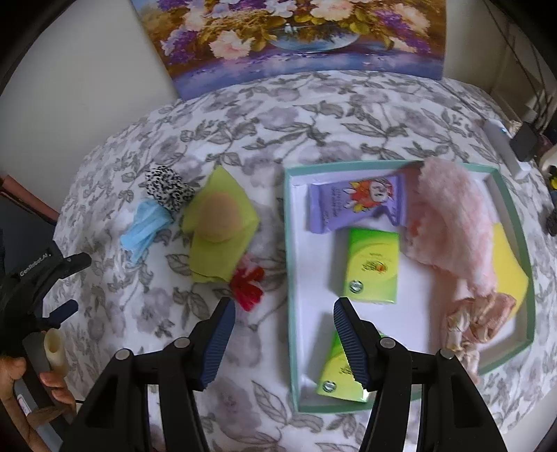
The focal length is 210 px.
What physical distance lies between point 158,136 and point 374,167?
0.414 meters

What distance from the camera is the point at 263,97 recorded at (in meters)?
0.316

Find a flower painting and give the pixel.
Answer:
(289, 38)

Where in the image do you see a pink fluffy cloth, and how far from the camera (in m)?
[449, 223], 0.135 m

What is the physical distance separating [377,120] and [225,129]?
0.238 metres

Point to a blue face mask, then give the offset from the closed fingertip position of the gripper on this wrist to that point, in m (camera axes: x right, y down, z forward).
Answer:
(143, 229), offset (-0.182, -0.056, 0.108)

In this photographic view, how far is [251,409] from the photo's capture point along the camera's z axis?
0.562 feet

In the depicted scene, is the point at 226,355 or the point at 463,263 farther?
the point at 226,355

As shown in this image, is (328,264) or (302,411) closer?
(302,411)

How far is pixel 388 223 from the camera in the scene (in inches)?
8.00

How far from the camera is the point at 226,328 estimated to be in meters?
0.099

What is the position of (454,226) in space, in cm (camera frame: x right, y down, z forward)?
(13.7, -1.5, 12.9)

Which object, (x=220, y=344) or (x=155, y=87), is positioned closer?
(x=220, y=344)

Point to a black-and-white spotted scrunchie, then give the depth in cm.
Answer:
(169, 188), 22.3 cm

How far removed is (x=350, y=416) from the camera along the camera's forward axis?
0.498 feet

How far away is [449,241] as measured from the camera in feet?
0.466

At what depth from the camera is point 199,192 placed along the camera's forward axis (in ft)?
0.814

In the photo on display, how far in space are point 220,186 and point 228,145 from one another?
0.101 m

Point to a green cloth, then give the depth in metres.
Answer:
(223, 240), 0.215 metres

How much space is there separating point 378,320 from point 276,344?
0.327 ft

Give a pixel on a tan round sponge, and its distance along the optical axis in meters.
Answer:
[218, 217], 0.207 meters

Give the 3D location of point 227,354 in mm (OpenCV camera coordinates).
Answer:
(-57, 113, 196)

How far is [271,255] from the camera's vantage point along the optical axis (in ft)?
0.725
